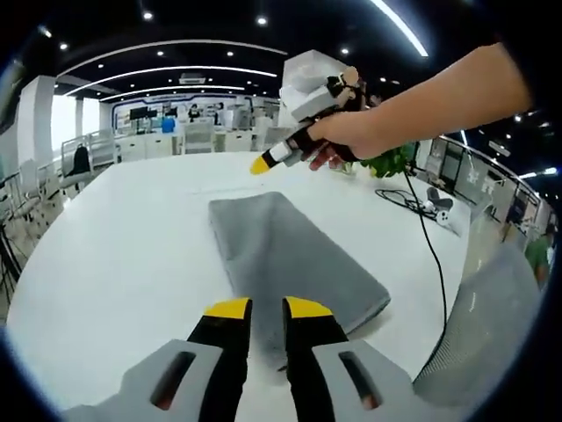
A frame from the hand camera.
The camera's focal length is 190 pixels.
Q: The white table at pixel (x=123, y=247) closer than 0.19 metres to the lens? (yes/no)
A: No.
Q: The green plant at pixel (x=391, y=163) is it farther from camera than the grey towel at pixel (x=294, y=255)? (yes/no)
A: Yes.
Q: Please tell me the depth of the point at (x=356, y=137) as seen from the camera. Answer in m. Leave out the unit.
A: 0.202
Q: How far is the point at (x=129, y=216) from me, looking through this camera? Answer in m. Leave out the unit.
A: 0.332
Q: Of the point at (x=404, y=268) and the point at (x=424, y=178), which is a longer way from the camera?
A: point at (x=424, y=178)
Q: Say the depth of the point at (x=164, y=241). Answer in m. Leave out the unit.
A: 0.287
